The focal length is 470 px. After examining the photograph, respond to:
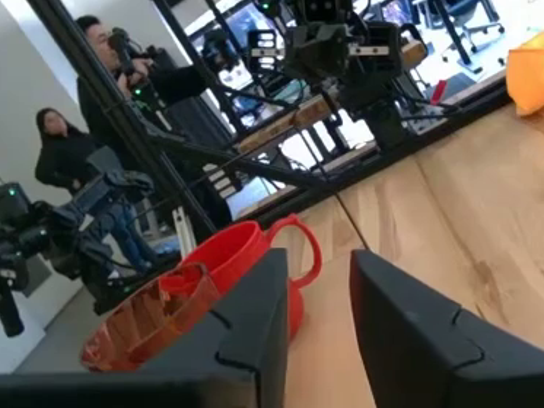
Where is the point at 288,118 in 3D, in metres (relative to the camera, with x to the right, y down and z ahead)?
(0.061, -0.320, 1.778)

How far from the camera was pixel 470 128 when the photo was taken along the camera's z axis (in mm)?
692

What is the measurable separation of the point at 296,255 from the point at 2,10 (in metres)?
4.427

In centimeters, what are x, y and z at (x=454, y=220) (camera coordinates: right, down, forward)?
(19.2, 1.8, 49.7)

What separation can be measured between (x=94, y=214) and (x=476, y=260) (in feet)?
2.233

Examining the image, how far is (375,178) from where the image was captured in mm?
732

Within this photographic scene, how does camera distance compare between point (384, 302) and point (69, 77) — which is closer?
point (384, 302)

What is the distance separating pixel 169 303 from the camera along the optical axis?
1.008 ft

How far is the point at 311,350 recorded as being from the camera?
1.199 ft

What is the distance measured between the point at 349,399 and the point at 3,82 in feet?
15.540

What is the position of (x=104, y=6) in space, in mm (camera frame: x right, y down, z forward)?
(-1509, -1781, 4254)

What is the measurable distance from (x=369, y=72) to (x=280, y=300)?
649mm

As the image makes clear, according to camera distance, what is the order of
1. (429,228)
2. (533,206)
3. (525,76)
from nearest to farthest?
(533,206)
(429,228)
(525,76)

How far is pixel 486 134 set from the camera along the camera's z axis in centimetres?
64.0

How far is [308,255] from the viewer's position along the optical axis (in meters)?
0.630

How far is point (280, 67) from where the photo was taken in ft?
1.927

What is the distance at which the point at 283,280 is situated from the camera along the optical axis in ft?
0.291

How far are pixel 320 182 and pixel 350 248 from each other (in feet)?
0.693

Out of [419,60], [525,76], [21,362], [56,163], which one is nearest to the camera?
[525,76]

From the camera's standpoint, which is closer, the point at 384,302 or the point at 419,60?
the point at 384,302

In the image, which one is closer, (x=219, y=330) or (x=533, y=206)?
(x=219, y=330)

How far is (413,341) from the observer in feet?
0.241

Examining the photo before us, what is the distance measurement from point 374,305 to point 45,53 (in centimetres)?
470.8
